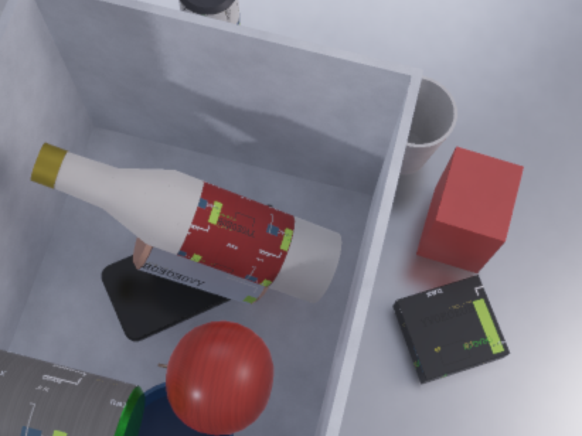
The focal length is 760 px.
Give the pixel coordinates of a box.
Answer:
[451,329]

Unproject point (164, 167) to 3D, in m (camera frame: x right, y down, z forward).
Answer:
(-0.123, -0.049, 0.747)

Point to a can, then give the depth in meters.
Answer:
(37, 412), 0.468 meters

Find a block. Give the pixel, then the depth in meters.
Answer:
(470, 210), 0.641 meters

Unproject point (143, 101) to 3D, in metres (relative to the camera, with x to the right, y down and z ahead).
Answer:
(-0.131, -0.104, 0.683)

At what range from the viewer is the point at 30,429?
0.466m

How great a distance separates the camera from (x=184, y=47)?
0.584 metres

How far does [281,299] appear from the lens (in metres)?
0.701

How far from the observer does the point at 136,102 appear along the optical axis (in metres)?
0.689

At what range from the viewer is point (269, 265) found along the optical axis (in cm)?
56.6

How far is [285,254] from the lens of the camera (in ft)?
1.855

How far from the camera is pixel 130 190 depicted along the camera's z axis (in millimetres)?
549

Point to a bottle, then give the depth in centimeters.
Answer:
(201,222), 55.1 centimeters

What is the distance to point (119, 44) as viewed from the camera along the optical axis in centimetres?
60.5
